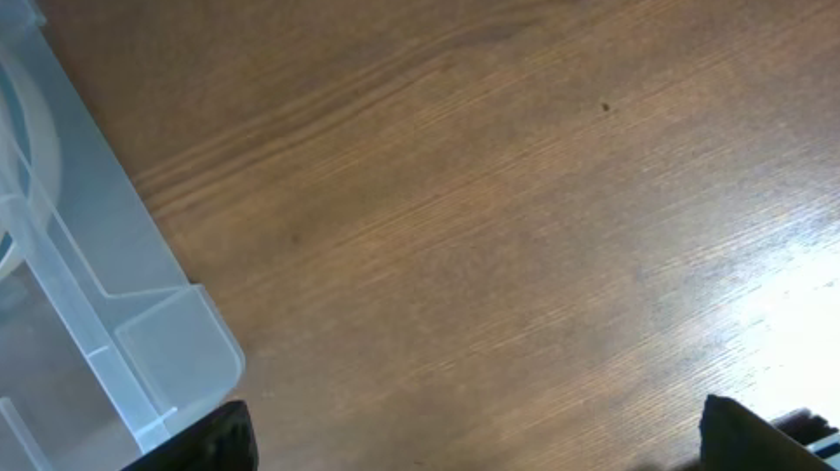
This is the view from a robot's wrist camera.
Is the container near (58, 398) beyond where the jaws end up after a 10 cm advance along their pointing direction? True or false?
true
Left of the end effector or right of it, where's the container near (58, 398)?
left
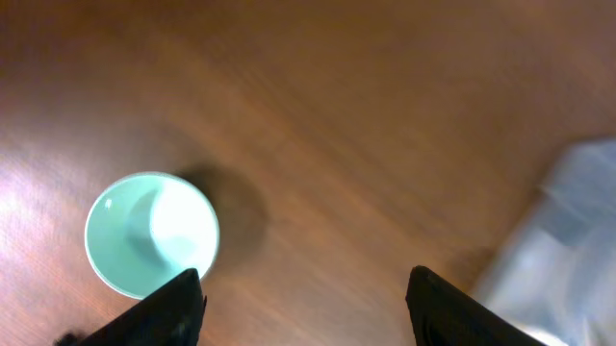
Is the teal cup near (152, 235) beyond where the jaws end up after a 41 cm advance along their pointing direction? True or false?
false
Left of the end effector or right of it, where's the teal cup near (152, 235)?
left
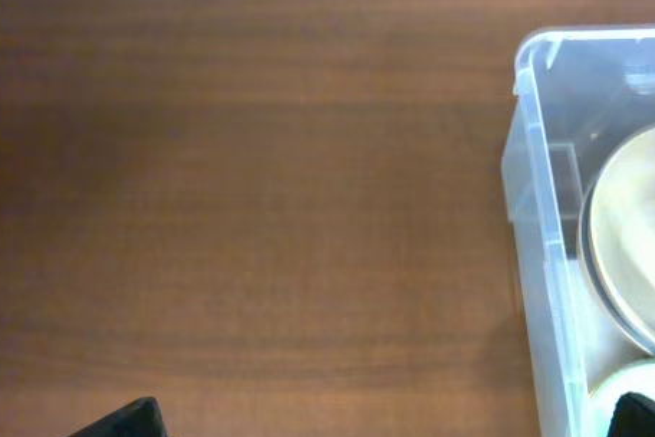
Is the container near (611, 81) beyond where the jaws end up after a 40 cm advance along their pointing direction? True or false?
false
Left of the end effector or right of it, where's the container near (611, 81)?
right
